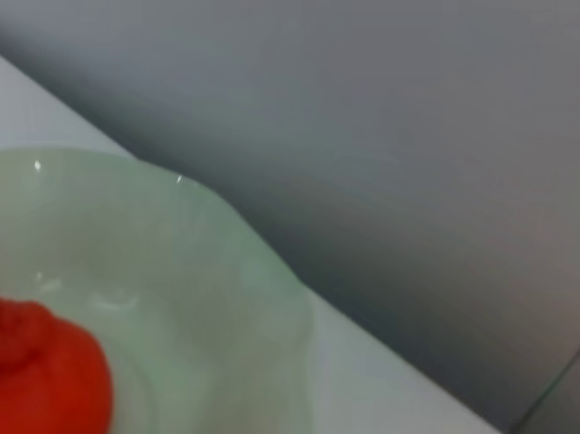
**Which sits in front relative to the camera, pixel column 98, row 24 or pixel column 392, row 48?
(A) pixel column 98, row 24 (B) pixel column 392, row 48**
B

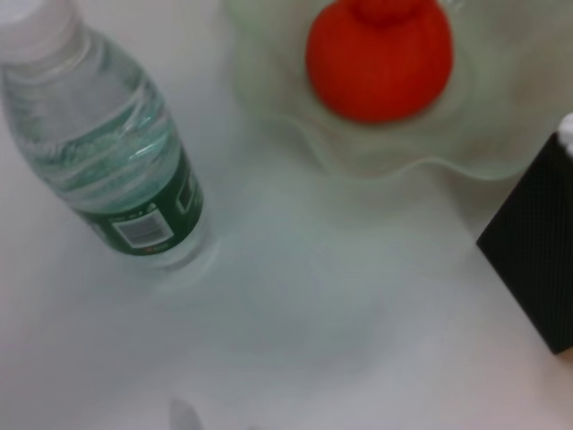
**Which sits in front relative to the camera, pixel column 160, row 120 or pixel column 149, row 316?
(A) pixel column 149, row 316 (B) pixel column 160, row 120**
B

